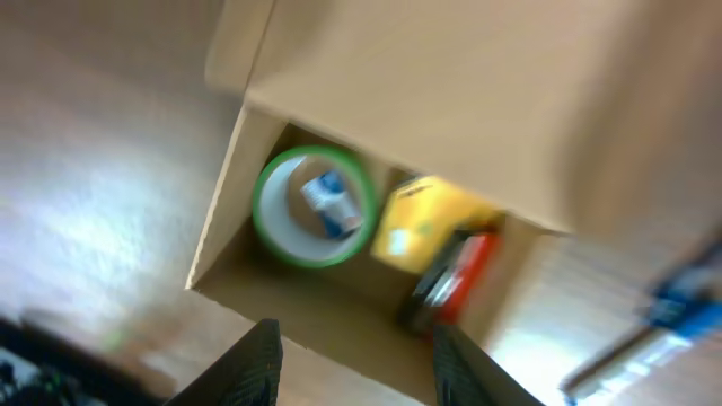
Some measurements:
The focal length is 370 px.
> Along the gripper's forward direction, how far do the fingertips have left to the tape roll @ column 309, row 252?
17.3 centimeters
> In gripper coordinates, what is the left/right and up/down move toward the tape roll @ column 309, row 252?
3.9 centimeters to the left; 8.4 centimeters down
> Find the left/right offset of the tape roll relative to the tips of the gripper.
3.9 centimeters to the left
